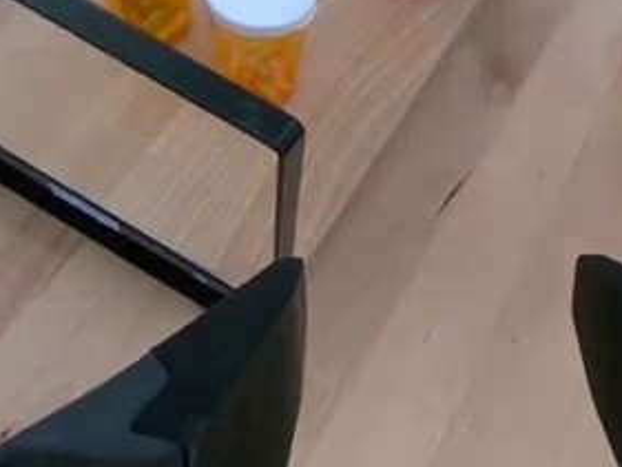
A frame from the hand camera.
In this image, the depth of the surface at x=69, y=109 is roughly 13.1 inches.
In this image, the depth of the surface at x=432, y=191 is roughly 15.0 inches.
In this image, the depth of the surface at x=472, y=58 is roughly 16.6 inches.
